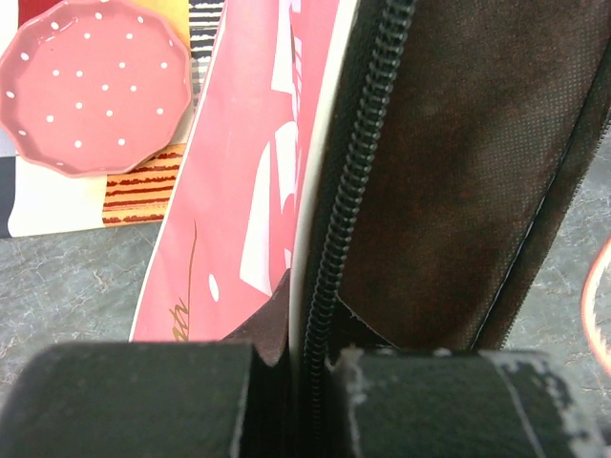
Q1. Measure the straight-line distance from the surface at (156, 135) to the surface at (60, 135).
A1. roughly 0.097 meters

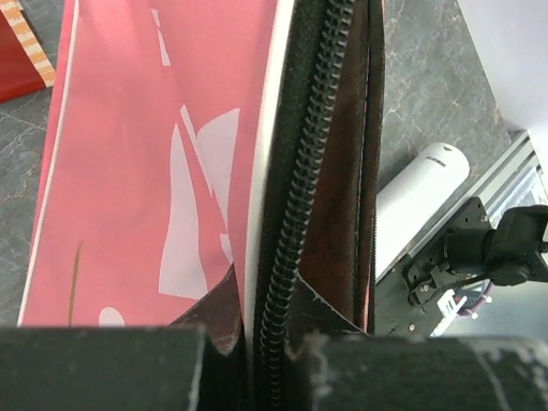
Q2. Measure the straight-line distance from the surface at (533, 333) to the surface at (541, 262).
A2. roughly 0.327 meters

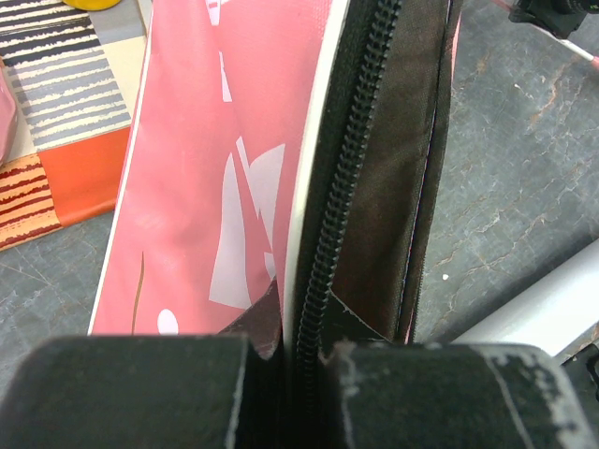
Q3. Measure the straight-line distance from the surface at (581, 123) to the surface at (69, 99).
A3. roughly 0.633 meters

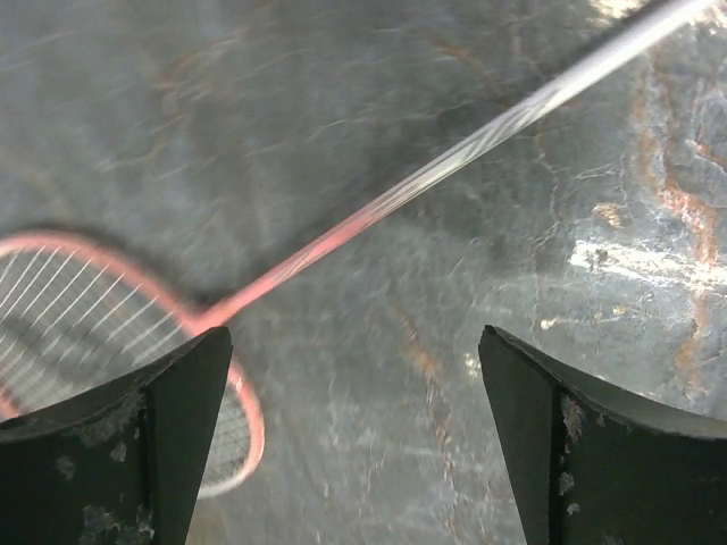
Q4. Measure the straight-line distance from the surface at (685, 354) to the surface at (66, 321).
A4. roughly 0.303 meters

